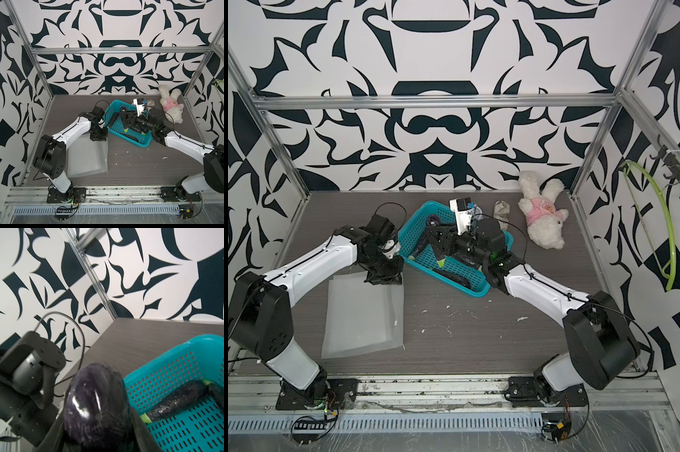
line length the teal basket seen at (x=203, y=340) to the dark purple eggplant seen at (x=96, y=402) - 28.4 cm.
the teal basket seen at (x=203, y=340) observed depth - 26.9 cm.
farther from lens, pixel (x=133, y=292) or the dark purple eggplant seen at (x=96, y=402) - Pixel (x=133, y=292).
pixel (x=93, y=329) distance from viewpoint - 76.2 cm.
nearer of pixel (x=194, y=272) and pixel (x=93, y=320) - Pixel (x=194, y=272).
